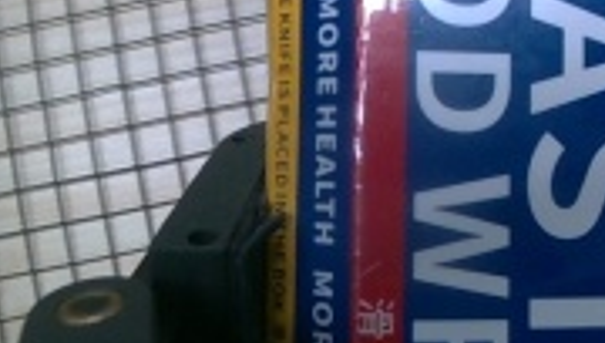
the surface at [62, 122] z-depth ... 24.5 cm
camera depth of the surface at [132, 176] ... 24.3 cm
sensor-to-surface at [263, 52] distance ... 23.7 cm
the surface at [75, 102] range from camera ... 24.4 cm
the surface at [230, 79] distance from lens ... 23.9 cm
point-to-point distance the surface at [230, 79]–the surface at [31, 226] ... 7.8 cm
